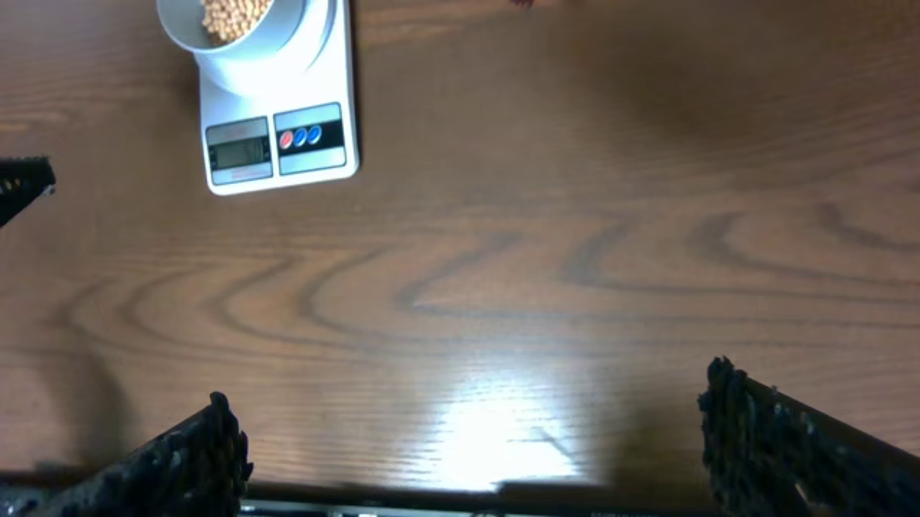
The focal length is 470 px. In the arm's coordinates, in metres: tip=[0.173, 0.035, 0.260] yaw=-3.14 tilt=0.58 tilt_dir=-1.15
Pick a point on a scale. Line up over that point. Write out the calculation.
Scale: pixel (279, 128)
Spot straight below the gripper: (548, 334)
Error right in the image ≈ -0.230 m
Error up in the image ≈ 0.176 m
Image right, in the arm's axes = (cos(yaw), sin(yaw)) = (cos(-3.14), sin(-3.14)) = (-1.000, -0.002)
Image up, in the arm's axes = (-sin(yaw), cos(yaw)) = (0.002, -1.000)
Move = error right × image right + error up × image up = -0.230 × (-1.000, -0.002) + 0.176 × (0.002, -1.000) = (0.230, -0.176) m
New position = tip + move = (0.173, 0.035) + (0.230, -0.176) = (0.403, -0.141) m
Length of the move = √(0.230² + (-0.176)²) = 0.290 m
Lined up before the move (within 0.02 m)? 0.290 ≥ 0.02, so no
